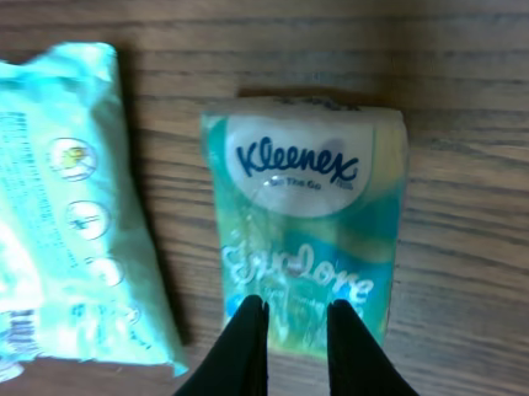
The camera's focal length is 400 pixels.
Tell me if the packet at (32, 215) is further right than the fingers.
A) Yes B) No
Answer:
B)
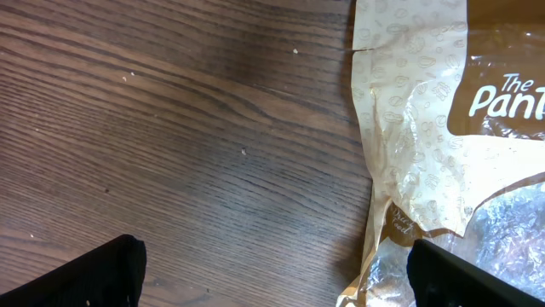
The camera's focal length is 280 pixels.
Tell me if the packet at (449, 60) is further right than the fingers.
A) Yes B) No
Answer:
A)
